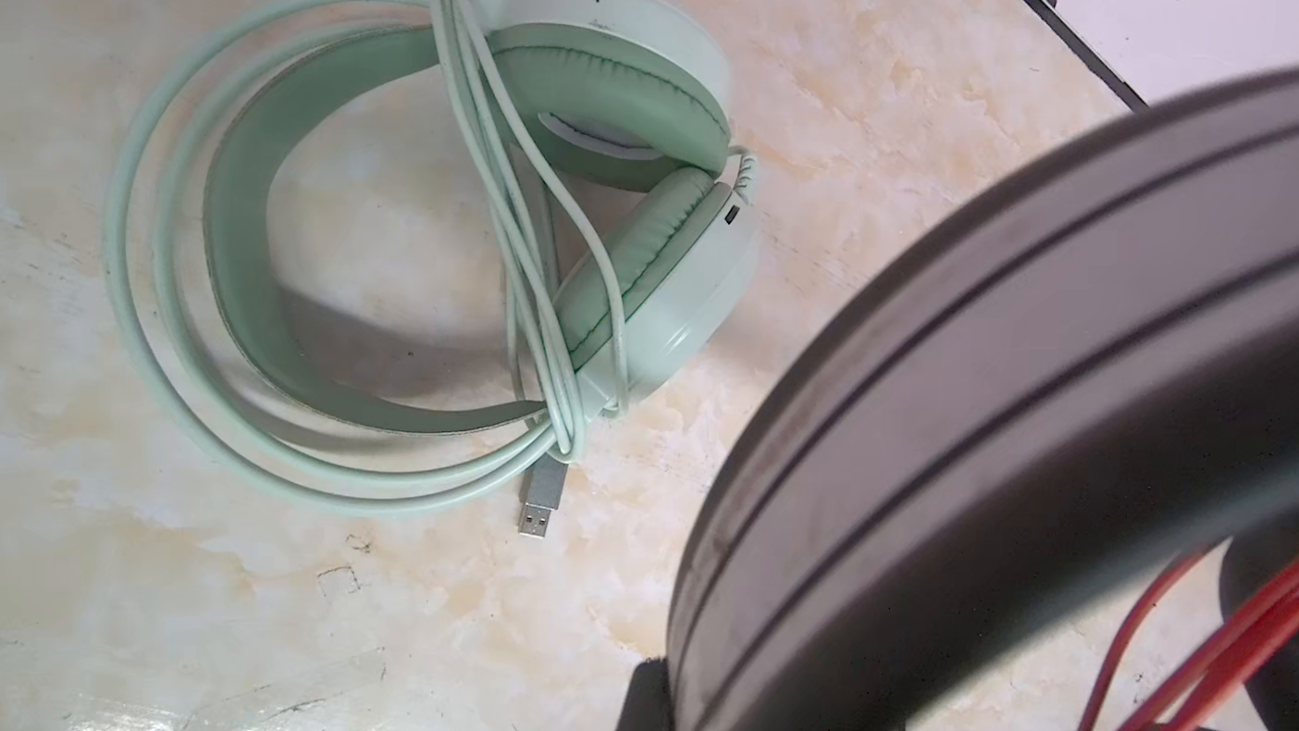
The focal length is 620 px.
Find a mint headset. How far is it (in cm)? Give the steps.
Position in the image: (584, 72)
Endpoints: (104, 268), (757, 220)
Apparent size = √((757 - 104)² + (268 - 220)²) = 655 px
True size ≈ 21.6 cm
Depth = focal length × true size / apparent size = 620 × 21.6 / 655 = 20.4 cm
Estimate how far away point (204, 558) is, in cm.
23.0
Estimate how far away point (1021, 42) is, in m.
0.451
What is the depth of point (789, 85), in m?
0.359
